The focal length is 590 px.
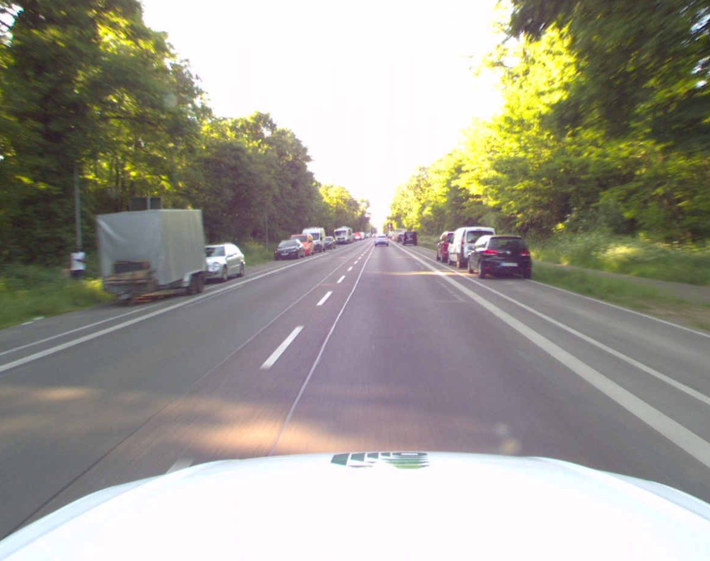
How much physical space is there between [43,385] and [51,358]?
1668mm

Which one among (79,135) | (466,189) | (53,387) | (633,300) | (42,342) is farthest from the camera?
(466,189)

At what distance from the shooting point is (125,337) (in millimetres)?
9811

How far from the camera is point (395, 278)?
1898cm

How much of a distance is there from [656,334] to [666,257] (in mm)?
11892

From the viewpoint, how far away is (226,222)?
50.5m

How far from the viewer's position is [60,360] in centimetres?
803

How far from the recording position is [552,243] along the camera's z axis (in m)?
34.3

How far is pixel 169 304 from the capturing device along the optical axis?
48.2ft

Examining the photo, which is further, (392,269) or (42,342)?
(392,269)

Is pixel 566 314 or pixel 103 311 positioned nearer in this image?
pixel 566 314

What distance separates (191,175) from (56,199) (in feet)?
58.3

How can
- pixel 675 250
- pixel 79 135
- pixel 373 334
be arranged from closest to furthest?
pixel 373 334 < pixel 675 250 < pixel 79 135

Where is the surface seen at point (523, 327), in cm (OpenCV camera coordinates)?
(268, 71, 929)

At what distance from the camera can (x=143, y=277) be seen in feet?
51.0

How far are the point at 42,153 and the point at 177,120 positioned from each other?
546cm

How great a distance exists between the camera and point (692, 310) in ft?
36.3

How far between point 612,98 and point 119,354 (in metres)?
13.2

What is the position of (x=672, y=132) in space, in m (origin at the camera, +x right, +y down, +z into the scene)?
(8.31, -3.83, 14.82)

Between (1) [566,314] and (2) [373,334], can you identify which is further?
(1) [566,314]

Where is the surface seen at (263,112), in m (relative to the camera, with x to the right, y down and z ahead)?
(-11.51, -21.15, 73.47)

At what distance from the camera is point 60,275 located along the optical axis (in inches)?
920

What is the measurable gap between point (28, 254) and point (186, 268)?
10919mm
